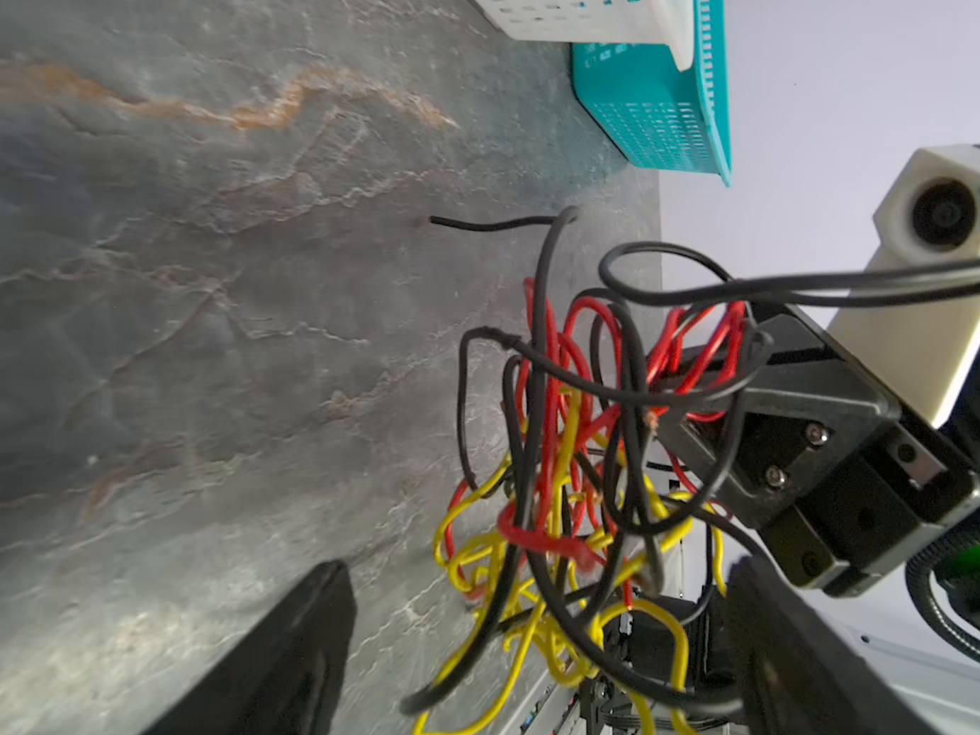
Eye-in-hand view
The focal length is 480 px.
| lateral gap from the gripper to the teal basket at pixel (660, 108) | 10.8 centimeters to the right |
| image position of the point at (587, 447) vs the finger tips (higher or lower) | higher |
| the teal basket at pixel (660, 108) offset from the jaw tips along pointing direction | 34.3 centimeters |
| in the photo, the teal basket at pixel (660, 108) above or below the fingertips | above |
